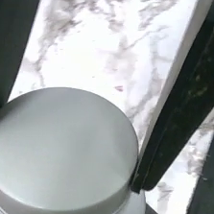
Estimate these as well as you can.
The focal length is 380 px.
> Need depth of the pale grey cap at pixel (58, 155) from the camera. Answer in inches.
Around 3.5 inches.
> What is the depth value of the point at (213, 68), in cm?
Around 6.4 centimetres.
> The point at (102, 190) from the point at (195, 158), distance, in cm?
Around 31.3 centimetres.
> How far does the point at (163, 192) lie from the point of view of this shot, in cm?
Around 36.1 centimetres.
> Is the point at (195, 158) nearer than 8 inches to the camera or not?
No.
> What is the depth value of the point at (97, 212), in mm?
Around 84 millimetres.
